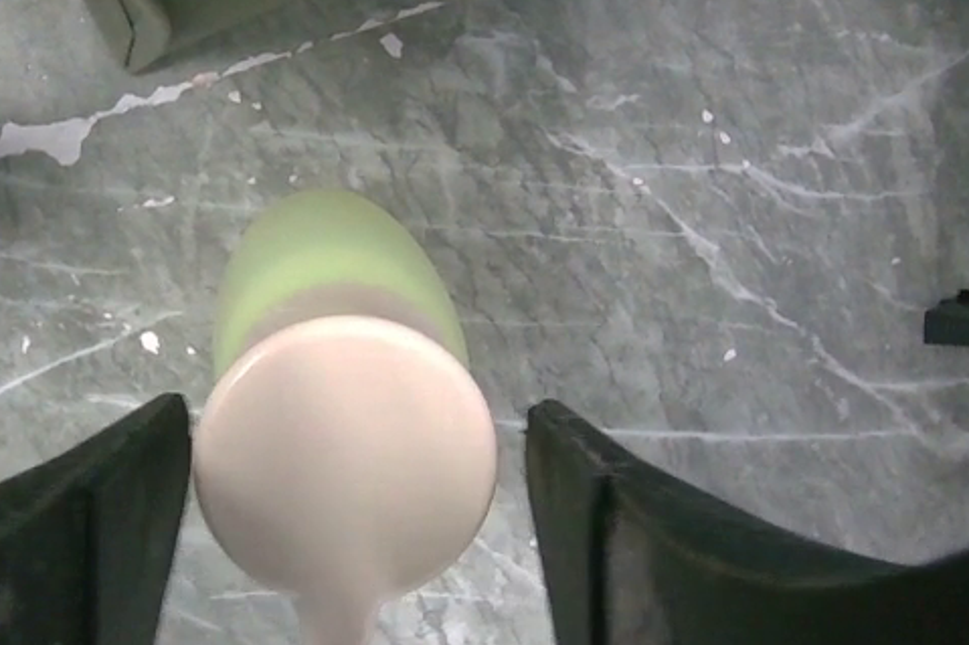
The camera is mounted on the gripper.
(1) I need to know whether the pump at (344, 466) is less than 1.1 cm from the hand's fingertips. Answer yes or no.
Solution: No.
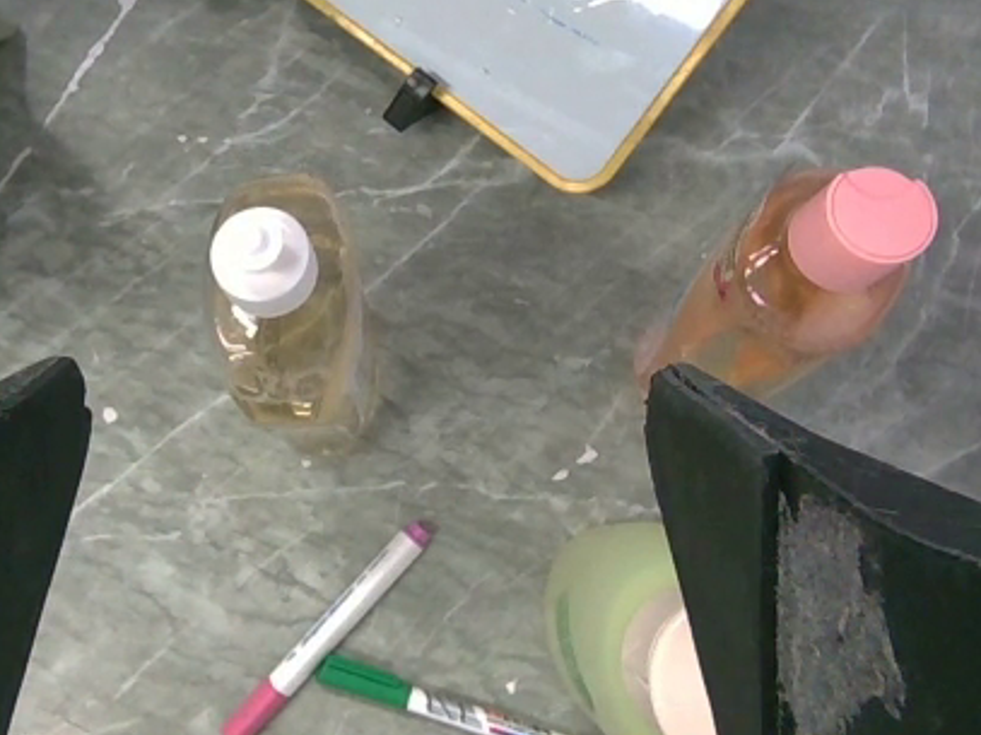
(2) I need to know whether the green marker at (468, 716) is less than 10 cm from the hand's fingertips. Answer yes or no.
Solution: No.
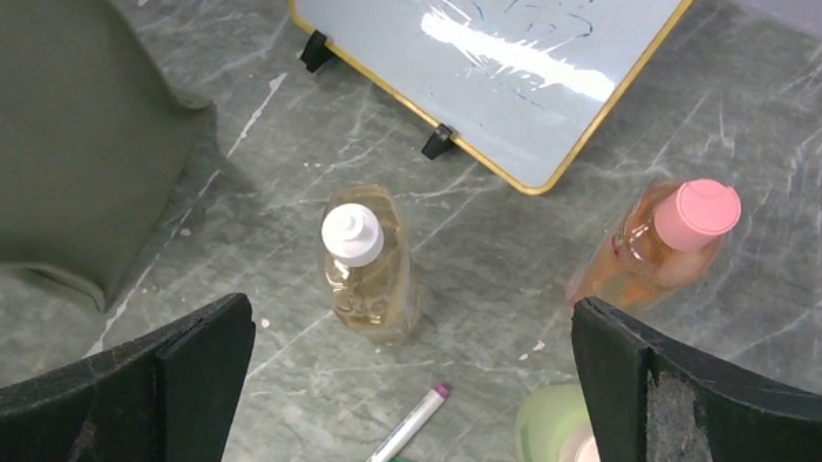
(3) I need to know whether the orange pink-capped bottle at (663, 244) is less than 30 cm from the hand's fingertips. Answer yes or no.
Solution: Yes.
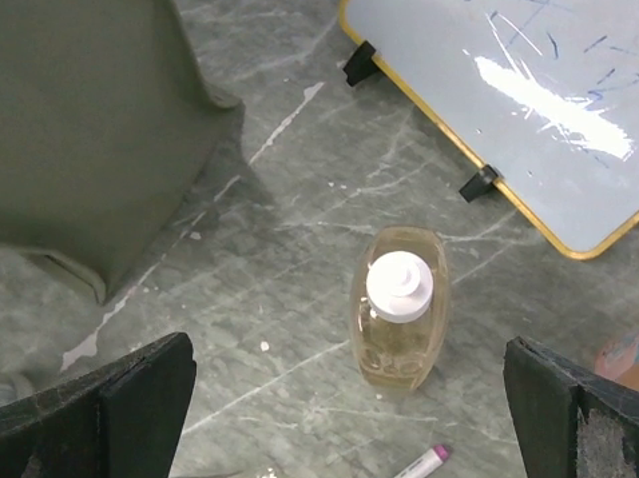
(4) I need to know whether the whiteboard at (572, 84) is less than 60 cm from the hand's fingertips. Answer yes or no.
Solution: Yes.
